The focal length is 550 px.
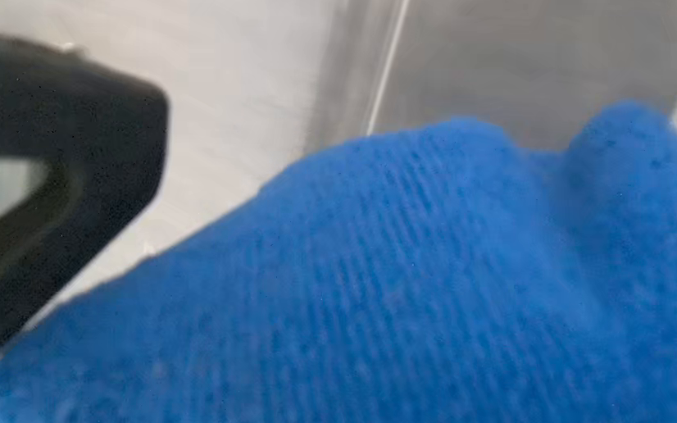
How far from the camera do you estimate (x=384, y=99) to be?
0.110 m

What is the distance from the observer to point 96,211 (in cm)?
6.9

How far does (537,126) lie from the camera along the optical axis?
10.0cm

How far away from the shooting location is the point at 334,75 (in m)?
0.113

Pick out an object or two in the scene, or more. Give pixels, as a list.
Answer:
- blue cloth (394, 346)

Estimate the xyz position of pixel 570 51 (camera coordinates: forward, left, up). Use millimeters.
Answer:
(94, -41, 27)

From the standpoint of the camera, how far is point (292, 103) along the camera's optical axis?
0.119 metres

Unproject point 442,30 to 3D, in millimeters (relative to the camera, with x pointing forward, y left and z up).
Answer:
(101, -20, 33)

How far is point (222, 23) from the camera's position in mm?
120

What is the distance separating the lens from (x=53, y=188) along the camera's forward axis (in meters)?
0.065

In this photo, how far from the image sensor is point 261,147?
125mm
